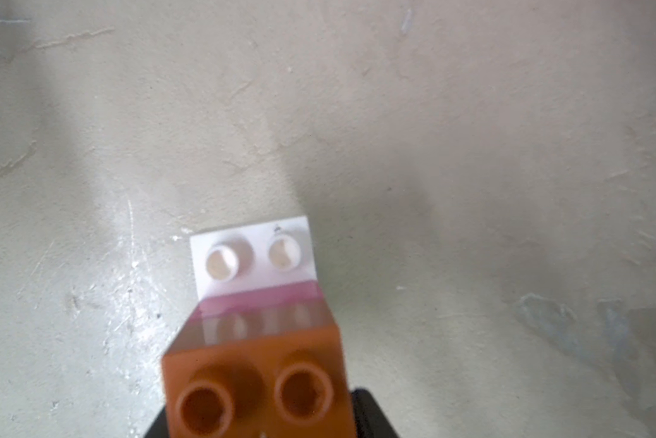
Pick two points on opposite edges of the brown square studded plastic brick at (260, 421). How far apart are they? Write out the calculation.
Physical size: about 3.3 cm
Opposite edges: (169, 435), (351, 409)
Size in the image = sqrt((351 - 169)^2 + (435 - 409)^2) = 184 px
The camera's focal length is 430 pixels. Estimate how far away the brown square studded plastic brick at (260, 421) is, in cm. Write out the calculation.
Depth = focal length * physical size / size in the image = 430 * 3.3 / 184 = 7.7 cm
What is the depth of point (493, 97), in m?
0.164
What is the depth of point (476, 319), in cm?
16.3
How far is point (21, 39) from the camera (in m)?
0.190
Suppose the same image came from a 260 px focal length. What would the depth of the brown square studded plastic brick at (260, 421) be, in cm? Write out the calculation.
Depth = focal length * physical size / size in the image = 260 * 3.3 / 184 = 4.7 cm
